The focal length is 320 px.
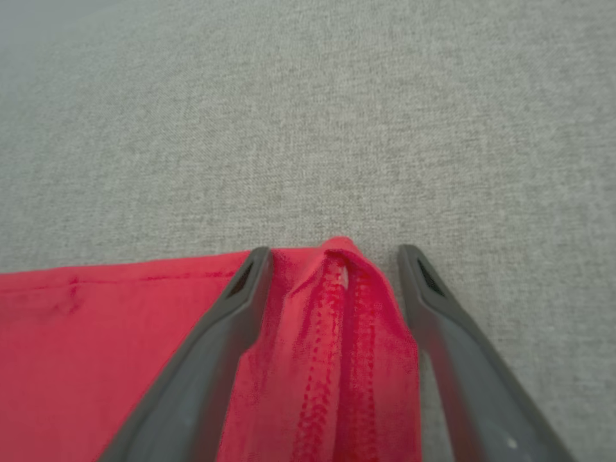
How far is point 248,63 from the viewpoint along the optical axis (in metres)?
0.146

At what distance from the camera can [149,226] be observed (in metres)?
0.128

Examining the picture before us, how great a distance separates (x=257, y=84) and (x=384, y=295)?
0.106 meters

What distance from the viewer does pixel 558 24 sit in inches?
4.41

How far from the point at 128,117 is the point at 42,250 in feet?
0.235

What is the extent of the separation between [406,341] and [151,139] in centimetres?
13.5

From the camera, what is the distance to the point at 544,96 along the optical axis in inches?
4.05

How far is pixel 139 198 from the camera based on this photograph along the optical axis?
0.134m

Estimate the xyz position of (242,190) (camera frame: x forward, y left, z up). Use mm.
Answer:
(122, 25, 16)

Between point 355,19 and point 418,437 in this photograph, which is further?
point 355,19

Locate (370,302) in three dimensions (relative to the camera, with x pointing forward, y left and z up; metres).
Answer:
(0.094, -0.019, -0.021)

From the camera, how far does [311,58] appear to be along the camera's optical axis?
137mm

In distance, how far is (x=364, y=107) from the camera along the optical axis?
121mm

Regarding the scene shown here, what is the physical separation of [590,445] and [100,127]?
8.61 inches

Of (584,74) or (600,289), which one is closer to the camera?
(600,289)

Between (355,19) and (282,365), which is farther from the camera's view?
(355,19)

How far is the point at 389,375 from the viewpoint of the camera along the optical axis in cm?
8.6

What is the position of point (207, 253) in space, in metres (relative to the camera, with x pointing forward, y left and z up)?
(0.116, 0.036, -0.008)

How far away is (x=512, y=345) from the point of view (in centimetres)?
8.2

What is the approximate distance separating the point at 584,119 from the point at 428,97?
1.99 inches

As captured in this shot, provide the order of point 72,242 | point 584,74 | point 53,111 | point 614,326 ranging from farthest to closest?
point 53,111 → point 72,242 → point 584,74 → point 614,326

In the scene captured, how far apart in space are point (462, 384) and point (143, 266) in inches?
4.39

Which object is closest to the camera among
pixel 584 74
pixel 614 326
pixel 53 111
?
pixel 614 326
